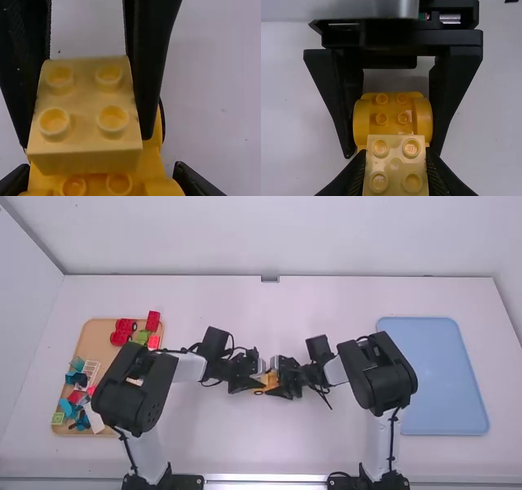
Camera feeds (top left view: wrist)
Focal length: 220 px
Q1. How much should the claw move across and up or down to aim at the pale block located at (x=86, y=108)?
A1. 5 mm to the left, 35 mm up

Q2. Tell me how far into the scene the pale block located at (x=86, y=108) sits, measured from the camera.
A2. around 76 mm

